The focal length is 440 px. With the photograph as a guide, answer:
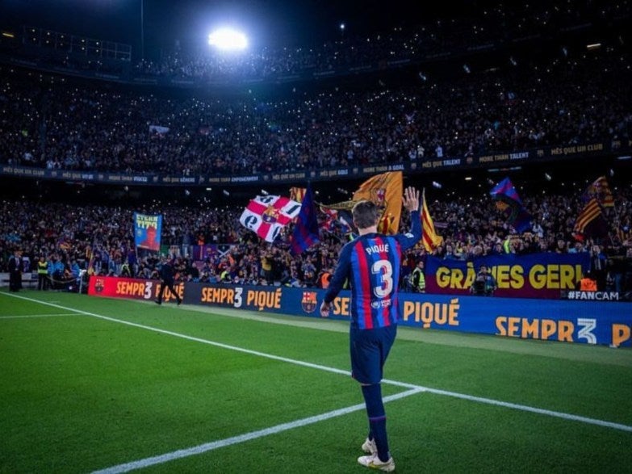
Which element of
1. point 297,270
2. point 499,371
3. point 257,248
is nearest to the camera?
point 499,371

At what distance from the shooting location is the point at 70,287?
2562cm

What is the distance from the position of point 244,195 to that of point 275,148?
524cm

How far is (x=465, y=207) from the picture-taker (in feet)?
98.5

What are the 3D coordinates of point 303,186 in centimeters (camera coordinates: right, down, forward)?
(-99, -418, 3612)

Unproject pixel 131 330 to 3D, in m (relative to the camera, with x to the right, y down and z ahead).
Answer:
(-4.68, 2.38, 11.23)

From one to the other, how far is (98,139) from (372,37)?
27.3 metres

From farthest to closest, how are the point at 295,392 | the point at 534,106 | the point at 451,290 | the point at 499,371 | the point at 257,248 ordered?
the point at 534,106 → the point at 257,248 → the point at 451,290 → the point at 499,371 → the point at 295,392

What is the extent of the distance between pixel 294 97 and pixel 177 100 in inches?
504

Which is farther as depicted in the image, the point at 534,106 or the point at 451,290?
the point at 534,106

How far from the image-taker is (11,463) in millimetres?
3619

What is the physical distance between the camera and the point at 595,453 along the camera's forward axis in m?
3.95

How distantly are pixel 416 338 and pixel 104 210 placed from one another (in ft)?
123

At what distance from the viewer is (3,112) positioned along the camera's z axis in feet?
128

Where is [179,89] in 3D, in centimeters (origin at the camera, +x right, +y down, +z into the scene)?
(-1367, -1482, 4425)

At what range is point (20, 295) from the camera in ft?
70.8

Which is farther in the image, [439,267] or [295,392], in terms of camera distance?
[439,267]

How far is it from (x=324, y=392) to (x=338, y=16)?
42185 millimetres

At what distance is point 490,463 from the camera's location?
3.71 meters

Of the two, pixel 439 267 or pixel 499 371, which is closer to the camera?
pixel 499 371

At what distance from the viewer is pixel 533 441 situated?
423 cm

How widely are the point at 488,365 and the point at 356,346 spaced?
16.0ft

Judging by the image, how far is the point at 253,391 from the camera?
5.89 m
